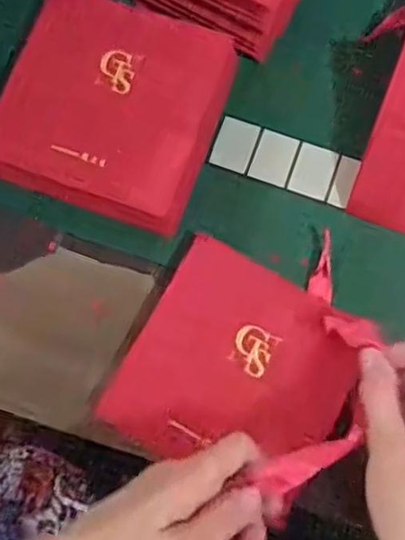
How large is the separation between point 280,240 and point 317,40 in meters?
0.16

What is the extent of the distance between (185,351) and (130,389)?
44 mm

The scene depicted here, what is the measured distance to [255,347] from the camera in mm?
413

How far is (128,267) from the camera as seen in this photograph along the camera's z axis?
1.455 feet

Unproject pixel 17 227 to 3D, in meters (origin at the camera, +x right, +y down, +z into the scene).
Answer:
(-0.131, -0.032, 0.439)

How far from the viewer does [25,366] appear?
0.44 meters

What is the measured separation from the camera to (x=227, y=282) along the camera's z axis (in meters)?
0.42

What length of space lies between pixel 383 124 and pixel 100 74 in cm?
20.1

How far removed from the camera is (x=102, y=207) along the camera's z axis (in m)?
0.44

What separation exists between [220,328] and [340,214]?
4.63 inches

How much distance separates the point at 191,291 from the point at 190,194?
7.2cm

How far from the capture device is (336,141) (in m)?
0.44

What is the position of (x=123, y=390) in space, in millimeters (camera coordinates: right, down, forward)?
(-51, 78, 418)

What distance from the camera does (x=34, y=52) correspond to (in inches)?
16.21

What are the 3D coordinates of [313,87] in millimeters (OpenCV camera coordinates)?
(85, -139, 441)

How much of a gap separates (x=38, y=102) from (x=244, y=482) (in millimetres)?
279

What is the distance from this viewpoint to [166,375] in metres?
0.42

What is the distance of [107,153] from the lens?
42.7 cm
